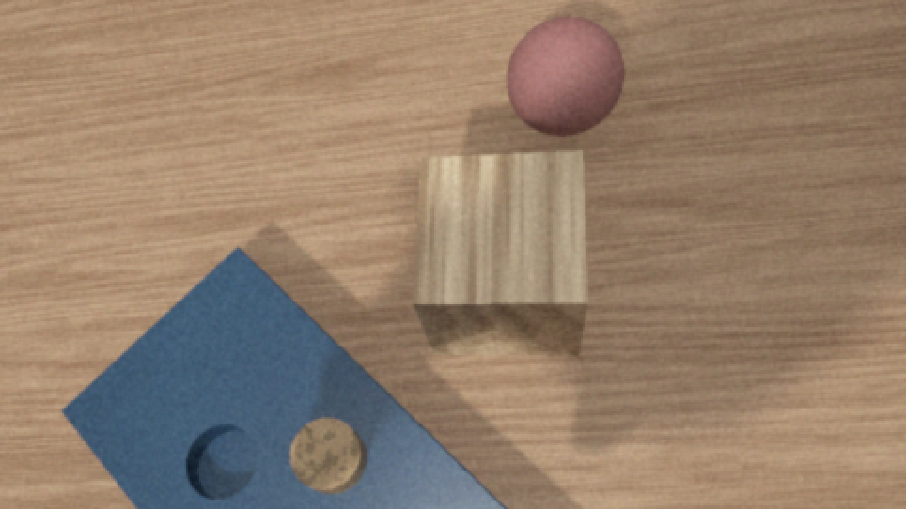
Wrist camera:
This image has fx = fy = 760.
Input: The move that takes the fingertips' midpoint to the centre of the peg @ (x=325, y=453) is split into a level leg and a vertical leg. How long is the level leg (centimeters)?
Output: Approximately 3.3 centimeters
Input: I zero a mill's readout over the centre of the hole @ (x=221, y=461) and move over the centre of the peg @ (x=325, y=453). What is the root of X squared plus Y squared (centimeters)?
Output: Approximately 2.8 centimeters
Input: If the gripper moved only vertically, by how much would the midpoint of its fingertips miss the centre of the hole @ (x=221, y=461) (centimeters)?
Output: Approximately 5.4 centimeters
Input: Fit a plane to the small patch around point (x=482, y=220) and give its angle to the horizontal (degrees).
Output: Approximately 0 degrees
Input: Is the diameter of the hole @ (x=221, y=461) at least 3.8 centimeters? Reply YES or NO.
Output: NO
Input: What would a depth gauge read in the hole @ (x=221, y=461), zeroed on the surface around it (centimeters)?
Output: Approximately 0.8 centimeters
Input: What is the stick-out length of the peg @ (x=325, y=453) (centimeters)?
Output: Approximately 0.7 centimeters
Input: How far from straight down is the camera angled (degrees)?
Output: Approximately 26 degrees
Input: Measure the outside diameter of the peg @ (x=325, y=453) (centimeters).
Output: Approximately 1.6 centimeters
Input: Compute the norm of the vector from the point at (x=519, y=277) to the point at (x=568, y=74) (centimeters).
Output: Approximately 6.0 centimeters
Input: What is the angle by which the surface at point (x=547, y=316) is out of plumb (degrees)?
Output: Approximately 0 degrees
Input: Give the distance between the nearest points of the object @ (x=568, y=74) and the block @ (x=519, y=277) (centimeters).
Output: Approximately 2.1 centimeters
